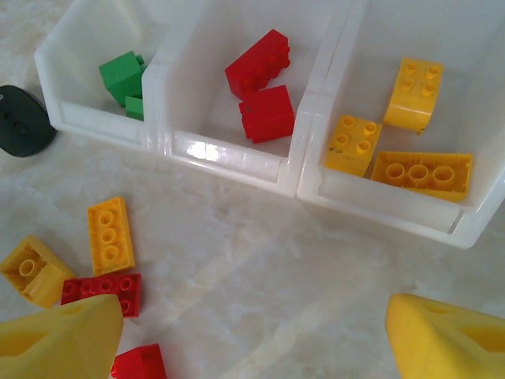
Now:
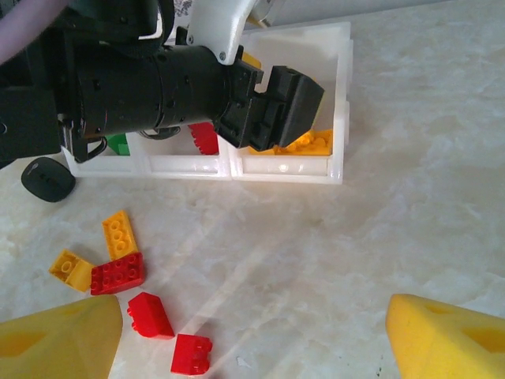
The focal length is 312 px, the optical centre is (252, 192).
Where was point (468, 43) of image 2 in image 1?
out of view
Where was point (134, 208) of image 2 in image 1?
[136, 196]
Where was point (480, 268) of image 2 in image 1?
out of view
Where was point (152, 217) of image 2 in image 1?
[161, 216]
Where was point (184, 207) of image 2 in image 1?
[210, 212]
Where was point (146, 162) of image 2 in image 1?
[167, 138]
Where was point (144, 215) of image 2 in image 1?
[150, 211]
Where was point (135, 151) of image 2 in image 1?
[153, 117]
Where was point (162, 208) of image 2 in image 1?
[178, 205]
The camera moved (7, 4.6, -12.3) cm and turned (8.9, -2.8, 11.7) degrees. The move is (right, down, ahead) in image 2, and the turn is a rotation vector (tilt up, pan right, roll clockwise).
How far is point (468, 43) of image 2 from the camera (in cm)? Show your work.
In image 1: out of view, so can't triangulate
Depth by eye: about 38.4 cm
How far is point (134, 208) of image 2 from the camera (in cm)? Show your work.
In image 1: (136, 196)
Lens distortion: small
Corrected for the turn = (136, 196) rotated by (-8.9, 2.8, -11.7) degrees = (159, 266)
Shift in y = 266 - 208 = 58 px
Pixels from centre = 266 - 192 = 74 px
Depth = (focal length * move down - pixels from centre * move ahead) / shift = (312 * 4.6 - 74 * (-12.3)) / 58 = (1435.2 - (-910.2)) / 58 = 2345.4 / 58 = 40.4 cm
